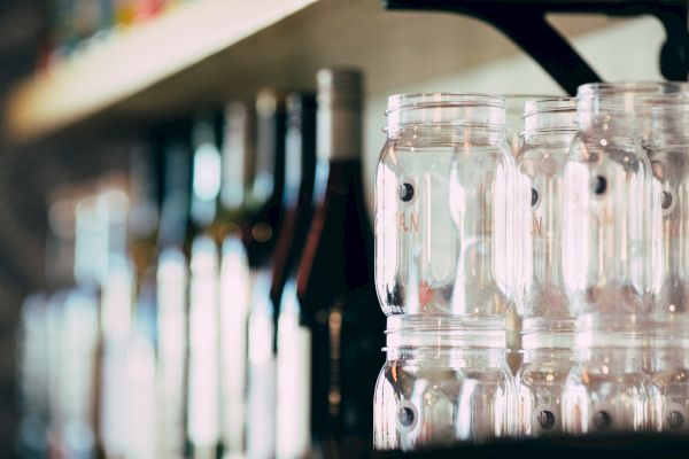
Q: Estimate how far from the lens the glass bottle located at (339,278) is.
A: 67.2 in
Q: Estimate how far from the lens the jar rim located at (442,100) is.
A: 52.0 in
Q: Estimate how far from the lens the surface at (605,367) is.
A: 47.3 in
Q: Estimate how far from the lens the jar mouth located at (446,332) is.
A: 50.5 in
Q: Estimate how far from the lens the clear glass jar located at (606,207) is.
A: 47.6 in
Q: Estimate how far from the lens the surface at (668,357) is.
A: 47.4 in
